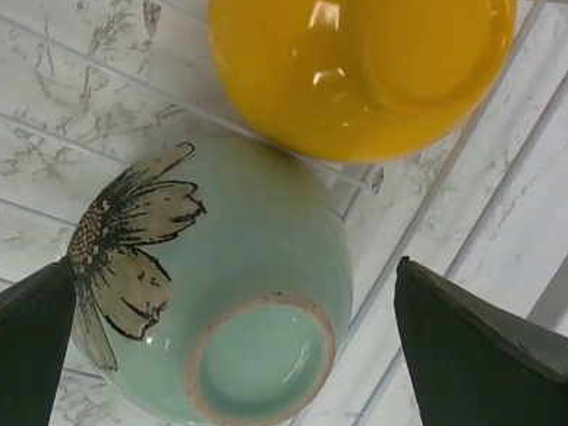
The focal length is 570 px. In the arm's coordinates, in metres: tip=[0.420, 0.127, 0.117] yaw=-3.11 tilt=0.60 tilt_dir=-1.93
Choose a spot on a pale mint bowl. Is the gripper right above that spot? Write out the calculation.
Pale mint bowl: at (208, 253)
Spot straight below the gripper: (203, 226)
Error right in the image: about 0.000 m
Error up in the image: about -0.007 m
Image right, in the arm's axes = (cos(yaw), sin(yaw)) = (cos(-3.11), sin(-3.11)) = (-1.000, -0.032)
Image up, in the arm's axes = (-sin(yaw), cos(yaw)) = (0.032, -1.000)
Move = error right * image right + error up * image up = 0.000 * (-1.000, -0.032) + (-0.007) * (0.032, -1.000) = (0.000, 0.007) m
New position = tip + move = (0.420, 0.127) + (0.000, 0.007) = (0.420, 0.134) m
Length of the move = sqrt(0.000^2 + 0.007^2) = 0.007 m
Lined up (within 0.02 m)? 0.007 < 0.02, so yes
